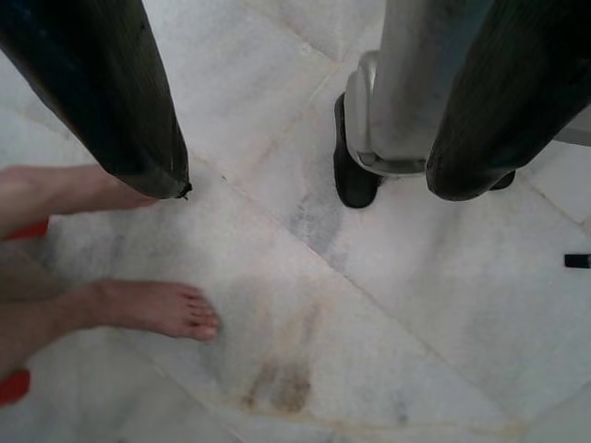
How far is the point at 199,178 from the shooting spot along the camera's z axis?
635 mm

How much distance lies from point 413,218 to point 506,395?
33.4cm

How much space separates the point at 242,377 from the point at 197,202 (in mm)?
307

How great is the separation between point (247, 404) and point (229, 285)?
0.661 ft

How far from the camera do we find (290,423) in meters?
0.615

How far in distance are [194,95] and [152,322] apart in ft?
1.267

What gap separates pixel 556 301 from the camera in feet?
2.029

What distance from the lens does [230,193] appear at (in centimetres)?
63.3

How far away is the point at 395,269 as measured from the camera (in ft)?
2.048

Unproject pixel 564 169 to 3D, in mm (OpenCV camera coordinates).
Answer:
(452, -98, 624)

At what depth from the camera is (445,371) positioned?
2.024ft

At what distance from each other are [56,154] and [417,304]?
2.220 feet

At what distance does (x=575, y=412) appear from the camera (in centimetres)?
61.3

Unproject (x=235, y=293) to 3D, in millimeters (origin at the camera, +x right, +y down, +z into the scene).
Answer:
(-106, 113, 627)

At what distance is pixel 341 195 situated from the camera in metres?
0.616

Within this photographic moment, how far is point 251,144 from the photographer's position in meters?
0.640

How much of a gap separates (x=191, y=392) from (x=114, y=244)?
0.286 metres

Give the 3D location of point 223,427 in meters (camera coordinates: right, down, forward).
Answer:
(-0.126, 0.337, 0.616)
